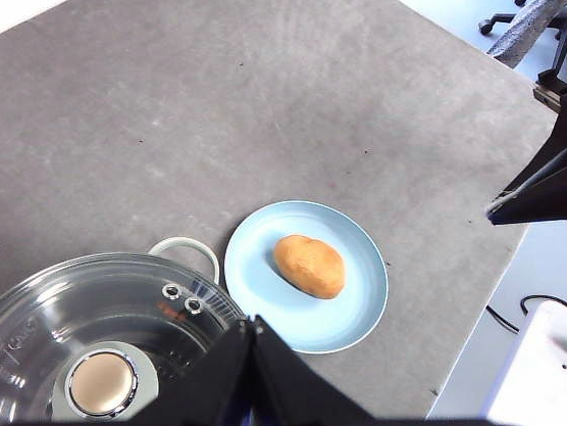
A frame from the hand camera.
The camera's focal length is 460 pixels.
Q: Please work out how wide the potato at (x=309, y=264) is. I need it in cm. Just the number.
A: 6.0
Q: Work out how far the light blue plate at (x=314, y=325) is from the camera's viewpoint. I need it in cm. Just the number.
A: 54.8
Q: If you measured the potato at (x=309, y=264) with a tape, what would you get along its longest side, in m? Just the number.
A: 0.090
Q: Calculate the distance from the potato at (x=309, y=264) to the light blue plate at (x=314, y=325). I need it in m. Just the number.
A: 0.078
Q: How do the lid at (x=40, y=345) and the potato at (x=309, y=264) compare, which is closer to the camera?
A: lid
